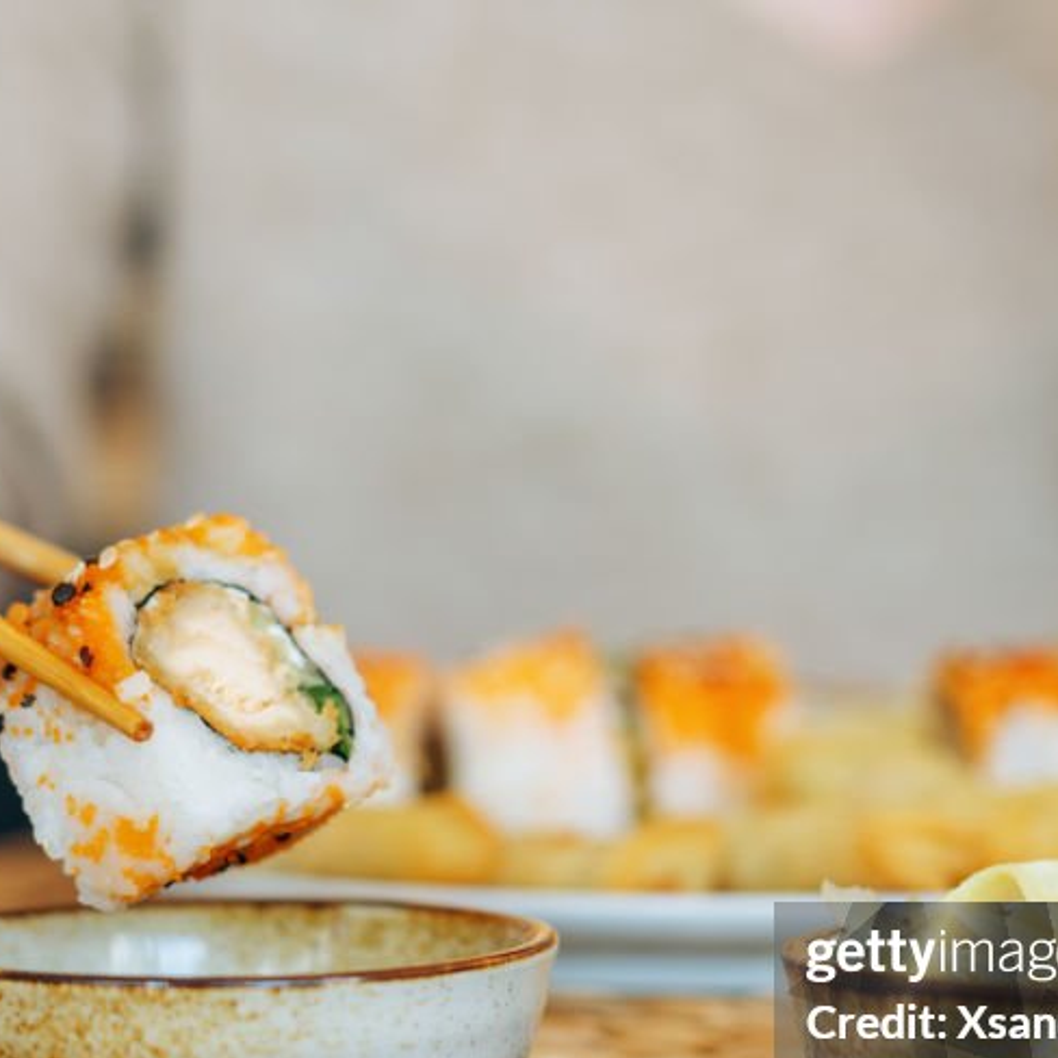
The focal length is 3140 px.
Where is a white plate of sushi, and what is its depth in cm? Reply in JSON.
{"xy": [744, 924], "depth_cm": 53.4}
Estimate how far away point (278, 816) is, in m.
0.439
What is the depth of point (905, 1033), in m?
0.396
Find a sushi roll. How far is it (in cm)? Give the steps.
Location: (200, 707)
Edges: (35, 835), (311, 610)
Apparent size = √((311 - 35)² + (835 - 610)²) = 356 px
Actual size ≈ 5.0 cm
Distance = focal length · actual size / apparent size = 3140 · 5.0 / 356 = 44.1 cm
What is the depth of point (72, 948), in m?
0.457
